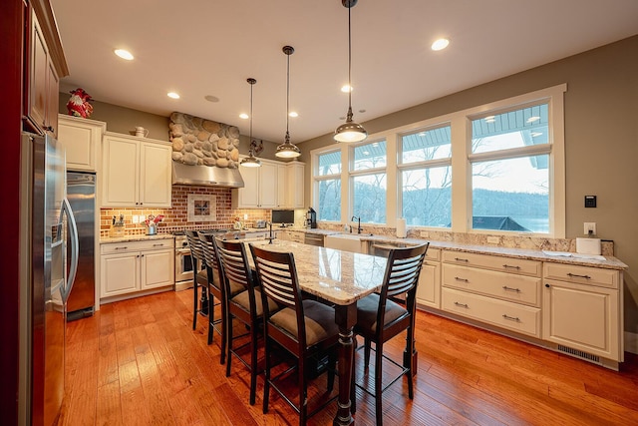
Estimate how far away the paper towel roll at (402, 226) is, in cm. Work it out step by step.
Edges: (402, 217), (401, 238)
True size: about 32.2 cm
Apparent size = sqrt((402 - 401)^2 + (238 - 217)^2) = 21 px
Focal length: about 250 px
Distance from the camera = focal length * true size / apparent size = 250 * 32.2 / 21 = 383.3 cm
